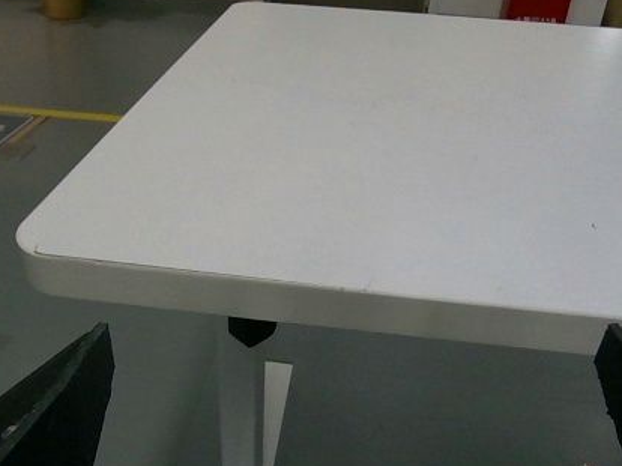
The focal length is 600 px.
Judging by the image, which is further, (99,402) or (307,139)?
(307,139)

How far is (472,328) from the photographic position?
0.299 meters

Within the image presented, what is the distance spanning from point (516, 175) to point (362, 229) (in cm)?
14.4

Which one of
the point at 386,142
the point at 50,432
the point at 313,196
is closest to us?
the point at 50,432

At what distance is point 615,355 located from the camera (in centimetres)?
9.7

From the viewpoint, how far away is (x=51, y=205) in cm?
34.3

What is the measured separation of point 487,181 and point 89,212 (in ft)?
0.849

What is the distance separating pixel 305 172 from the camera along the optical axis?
404mm

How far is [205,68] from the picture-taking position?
0.580 meters

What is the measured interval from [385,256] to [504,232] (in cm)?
8.1

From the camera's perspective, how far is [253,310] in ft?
1.010

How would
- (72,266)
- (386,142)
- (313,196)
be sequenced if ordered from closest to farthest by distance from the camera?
(72,266) → (313,196) → (386,142)

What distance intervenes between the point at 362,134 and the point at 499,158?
0.103m

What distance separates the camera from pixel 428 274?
0.310 metres

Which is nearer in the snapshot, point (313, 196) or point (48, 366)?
point (48, 366)

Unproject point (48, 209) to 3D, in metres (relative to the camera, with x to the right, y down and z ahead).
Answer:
(-0.150, -0.013, 0.338)

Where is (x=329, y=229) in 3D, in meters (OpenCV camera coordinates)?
(0.010, -0.002, 0.342)

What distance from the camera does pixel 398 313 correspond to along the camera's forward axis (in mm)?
299

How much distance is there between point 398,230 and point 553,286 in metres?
0.087

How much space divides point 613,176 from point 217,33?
1.489 ft

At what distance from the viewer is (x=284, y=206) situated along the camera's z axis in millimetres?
361

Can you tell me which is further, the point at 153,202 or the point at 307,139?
the point at 307,139

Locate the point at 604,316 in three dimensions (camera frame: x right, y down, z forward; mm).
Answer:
(142, 40, 292)
